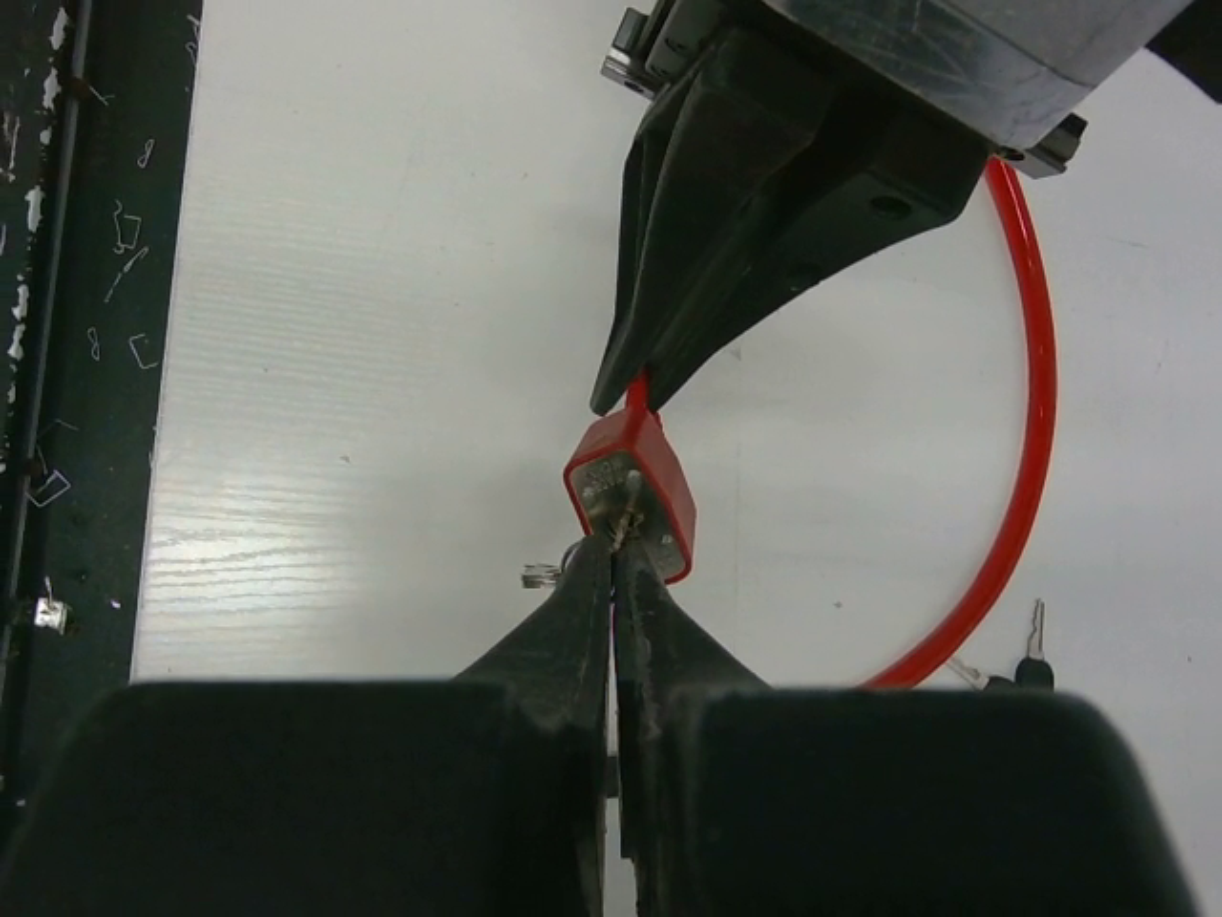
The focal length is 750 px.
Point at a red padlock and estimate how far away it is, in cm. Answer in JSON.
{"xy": [625, 482], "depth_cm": 15.5}
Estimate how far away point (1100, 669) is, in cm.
40.6
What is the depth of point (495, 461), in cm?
31.2
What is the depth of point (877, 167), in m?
0.13
